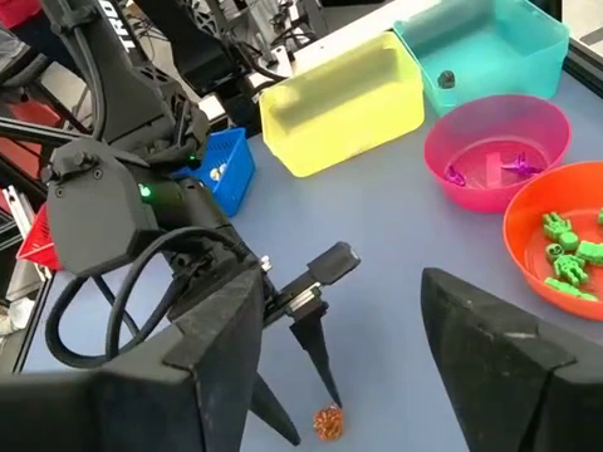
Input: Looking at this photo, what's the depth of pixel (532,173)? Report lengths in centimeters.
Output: Looks like 36.0 centimeters.
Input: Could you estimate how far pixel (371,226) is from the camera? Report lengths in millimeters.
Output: It's roughly 408 millimeters from the lens.
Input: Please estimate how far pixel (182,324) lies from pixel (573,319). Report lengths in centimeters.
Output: roughly 29.8 centimeters
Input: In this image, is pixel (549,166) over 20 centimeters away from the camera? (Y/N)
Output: Y
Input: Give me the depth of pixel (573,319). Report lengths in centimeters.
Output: 28.1 centimeters, roughly.
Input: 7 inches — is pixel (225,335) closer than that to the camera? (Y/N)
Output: Y
